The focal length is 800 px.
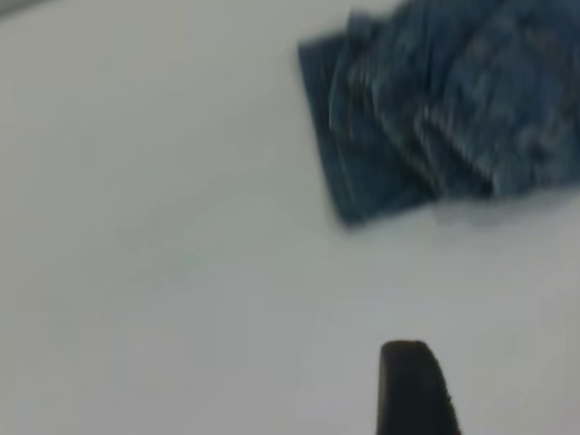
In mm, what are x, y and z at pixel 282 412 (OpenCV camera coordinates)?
(-5, 130, 534)

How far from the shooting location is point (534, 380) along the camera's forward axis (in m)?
0.535

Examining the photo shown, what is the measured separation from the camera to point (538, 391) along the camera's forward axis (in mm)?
532

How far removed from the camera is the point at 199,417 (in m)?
0.536

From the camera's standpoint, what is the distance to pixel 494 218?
592 mm

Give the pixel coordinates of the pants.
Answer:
[487,89]

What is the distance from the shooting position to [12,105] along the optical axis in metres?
0.668

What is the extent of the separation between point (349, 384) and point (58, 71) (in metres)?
0.366

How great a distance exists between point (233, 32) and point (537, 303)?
338 millimetres

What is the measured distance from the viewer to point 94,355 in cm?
56.1

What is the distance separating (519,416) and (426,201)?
16.1 centimetres

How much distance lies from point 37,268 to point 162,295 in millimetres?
99

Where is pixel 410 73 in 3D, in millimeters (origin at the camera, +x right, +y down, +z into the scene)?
(89, -106, 590)

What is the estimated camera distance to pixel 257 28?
0.691 meters

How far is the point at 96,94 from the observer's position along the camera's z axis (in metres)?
0.668
